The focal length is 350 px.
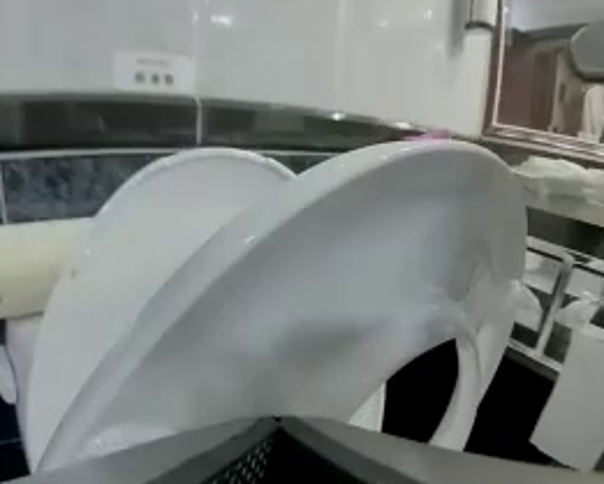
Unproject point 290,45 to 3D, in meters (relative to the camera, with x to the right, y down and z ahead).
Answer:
(-0.014, -0.282, 0.460)

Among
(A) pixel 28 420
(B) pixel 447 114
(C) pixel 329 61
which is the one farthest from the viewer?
(B) pixel 447 114

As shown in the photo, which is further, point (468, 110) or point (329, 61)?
point (468, 110)

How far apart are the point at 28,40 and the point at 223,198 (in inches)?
11.44

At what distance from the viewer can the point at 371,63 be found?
55.3 cm

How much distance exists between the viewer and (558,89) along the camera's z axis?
74.6cm

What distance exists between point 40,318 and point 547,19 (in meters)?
1.161

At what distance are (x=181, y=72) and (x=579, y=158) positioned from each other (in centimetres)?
91.7

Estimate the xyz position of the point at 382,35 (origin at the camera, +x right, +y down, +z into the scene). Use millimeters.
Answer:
(144, -356, 550)

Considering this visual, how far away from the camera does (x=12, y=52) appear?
27.4cm

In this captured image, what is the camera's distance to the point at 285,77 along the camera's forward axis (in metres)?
0.473

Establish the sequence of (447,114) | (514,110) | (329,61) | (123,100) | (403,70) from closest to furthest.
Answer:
(123,100) < (329,61) < (403,70) < (447,114) < (514,110)

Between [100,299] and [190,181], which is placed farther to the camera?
[190,181]

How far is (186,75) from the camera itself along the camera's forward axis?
1.292ft

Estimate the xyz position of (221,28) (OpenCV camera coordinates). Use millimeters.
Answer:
(-101, -274, 399)

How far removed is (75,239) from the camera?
1.013ft

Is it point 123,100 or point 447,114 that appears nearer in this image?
point 123,100

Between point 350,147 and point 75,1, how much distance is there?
447mm

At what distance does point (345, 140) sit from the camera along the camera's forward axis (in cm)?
56.7

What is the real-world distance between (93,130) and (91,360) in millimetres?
267

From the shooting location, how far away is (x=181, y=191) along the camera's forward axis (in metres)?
0.252

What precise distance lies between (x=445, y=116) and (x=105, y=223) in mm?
708

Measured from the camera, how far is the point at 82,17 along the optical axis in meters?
0.304
